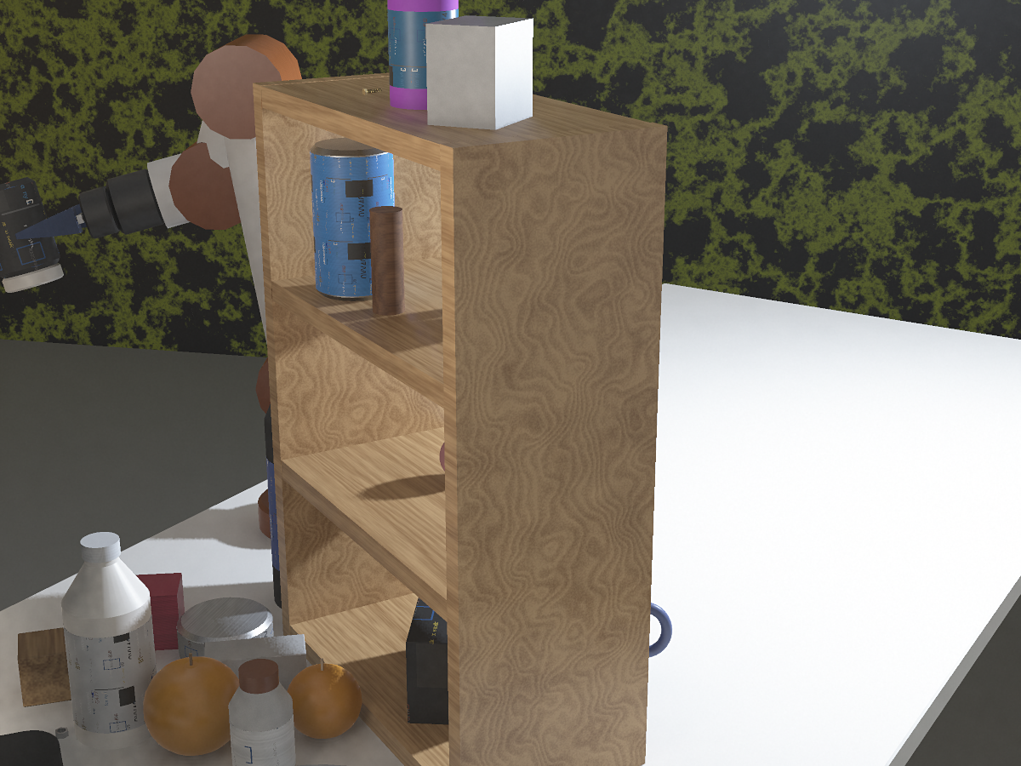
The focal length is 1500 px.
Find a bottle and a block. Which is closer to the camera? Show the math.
Bottle: at (261, 717), depth ≈ 112.4 cm
Block: at (479, 71), depth ≈ 100.3 cm
Compare the depths: 100.3 < 112.4
Closer: block
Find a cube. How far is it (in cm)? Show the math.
Location: (43, 667)
Edge pixels: (39, 631), (47, 703)
Size in pixels = sqrt((47 - 39)^2 + (703 - 631)^2) = 72 px
Actual size ≈ 6.2 cm
Depth = focal length * actual size / size in pixels = 1500 * 6.2 / 72 = 129.2 cm
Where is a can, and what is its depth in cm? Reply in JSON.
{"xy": [345, 214], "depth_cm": 117.8}
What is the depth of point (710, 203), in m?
4.425
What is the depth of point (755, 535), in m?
1.594
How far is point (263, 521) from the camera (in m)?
1.583
